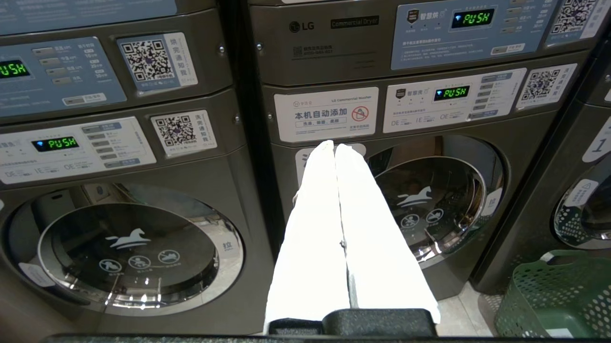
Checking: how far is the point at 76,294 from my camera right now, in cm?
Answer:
Estimated at 83.7 cm.
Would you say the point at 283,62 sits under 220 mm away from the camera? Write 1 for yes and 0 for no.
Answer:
0
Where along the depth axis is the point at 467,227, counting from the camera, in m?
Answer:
0.904 m.
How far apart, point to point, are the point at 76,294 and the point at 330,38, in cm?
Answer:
Estimated: 91.2 cm.
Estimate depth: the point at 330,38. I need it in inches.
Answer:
Depth: 19.2 in.
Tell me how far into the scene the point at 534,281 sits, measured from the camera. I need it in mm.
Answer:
Maybe 1041 mm.
